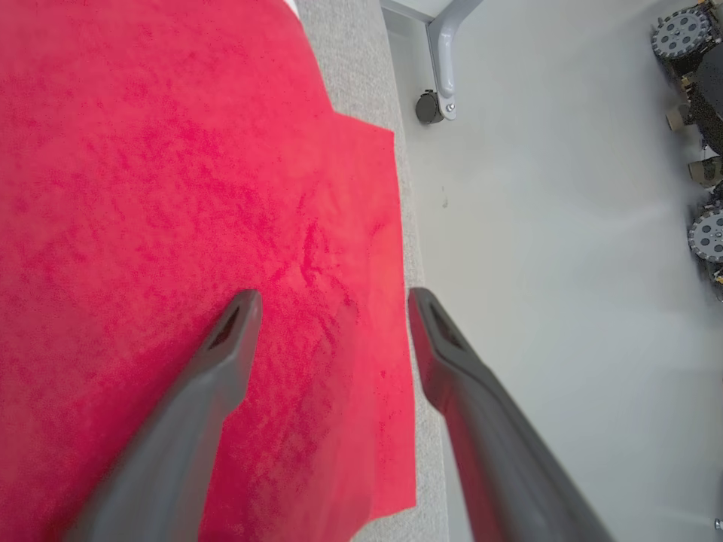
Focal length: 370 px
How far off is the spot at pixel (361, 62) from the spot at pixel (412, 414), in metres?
0.174 metres.
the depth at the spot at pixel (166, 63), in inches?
4.0 inches.
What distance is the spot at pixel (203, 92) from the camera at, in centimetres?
10.9 centimetres.
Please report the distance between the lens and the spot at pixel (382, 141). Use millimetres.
177 millimetres.
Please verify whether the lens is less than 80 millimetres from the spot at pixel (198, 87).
No.
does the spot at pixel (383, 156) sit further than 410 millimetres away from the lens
No.
